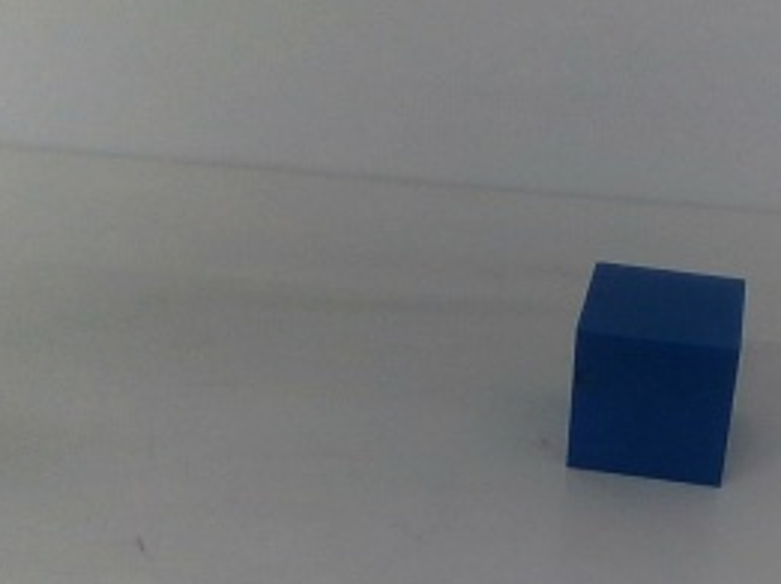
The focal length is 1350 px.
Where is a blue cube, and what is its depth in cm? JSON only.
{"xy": [659, 372], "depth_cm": 42.1}
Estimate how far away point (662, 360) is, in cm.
41.8
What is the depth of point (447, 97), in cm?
63.3
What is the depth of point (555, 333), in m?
0.53
